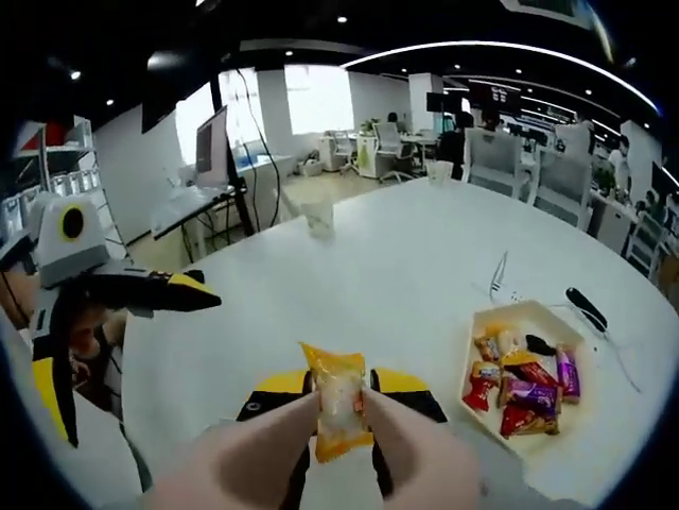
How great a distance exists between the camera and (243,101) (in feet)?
10.360

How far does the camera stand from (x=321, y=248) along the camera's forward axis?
1.459 ft

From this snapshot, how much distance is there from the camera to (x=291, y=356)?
0.249 meters

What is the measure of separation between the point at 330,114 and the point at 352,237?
5.027 meters

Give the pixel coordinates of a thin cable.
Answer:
[499, 276]

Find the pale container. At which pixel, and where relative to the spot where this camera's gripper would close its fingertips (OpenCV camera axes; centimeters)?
(527, 315), offset (24.4, 1.5, 9.7)

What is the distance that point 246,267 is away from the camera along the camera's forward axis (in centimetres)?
41.5

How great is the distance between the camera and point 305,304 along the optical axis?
0.320 m

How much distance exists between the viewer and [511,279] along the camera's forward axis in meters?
0.310

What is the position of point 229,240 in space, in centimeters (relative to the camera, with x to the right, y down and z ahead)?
(-122.7, -25.4, 223.7)

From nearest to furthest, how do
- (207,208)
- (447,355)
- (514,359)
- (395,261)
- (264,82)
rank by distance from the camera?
1. (514,359)
2. (447,355)
3. (395,261)
4. (207,208)
5. (264,82)

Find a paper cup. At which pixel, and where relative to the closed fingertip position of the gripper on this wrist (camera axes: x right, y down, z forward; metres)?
[316,218], offset (-0.064, -0.150, 0.334)

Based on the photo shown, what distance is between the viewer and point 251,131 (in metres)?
3.559

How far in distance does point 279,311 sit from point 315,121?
501.0 centimetres

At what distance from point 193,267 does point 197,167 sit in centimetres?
47.6

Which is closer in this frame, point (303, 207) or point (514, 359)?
point (514, 359)

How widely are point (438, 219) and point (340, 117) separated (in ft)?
16.660

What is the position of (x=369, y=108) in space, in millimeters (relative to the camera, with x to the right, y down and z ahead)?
(695, -3857, 4608)

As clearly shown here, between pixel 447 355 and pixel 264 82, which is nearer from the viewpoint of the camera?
pixel 447 355

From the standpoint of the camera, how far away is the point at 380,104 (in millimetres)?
4684

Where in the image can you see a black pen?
(584, 308)
